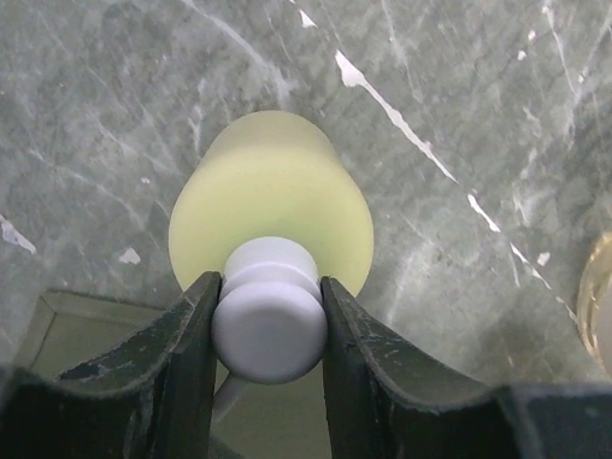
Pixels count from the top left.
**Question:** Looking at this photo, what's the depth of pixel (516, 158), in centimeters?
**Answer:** 27.8 cm

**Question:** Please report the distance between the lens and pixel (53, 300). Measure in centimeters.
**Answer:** 30.8 cm

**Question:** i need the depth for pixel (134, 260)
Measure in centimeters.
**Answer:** 30.3 cm

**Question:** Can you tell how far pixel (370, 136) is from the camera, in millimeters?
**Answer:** 275 mm

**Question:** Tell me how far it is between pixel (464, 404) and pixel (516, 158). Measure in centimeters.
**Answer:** 26.5 cm

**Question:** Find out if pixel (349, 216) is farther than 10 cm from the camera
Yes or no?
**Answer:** Yes

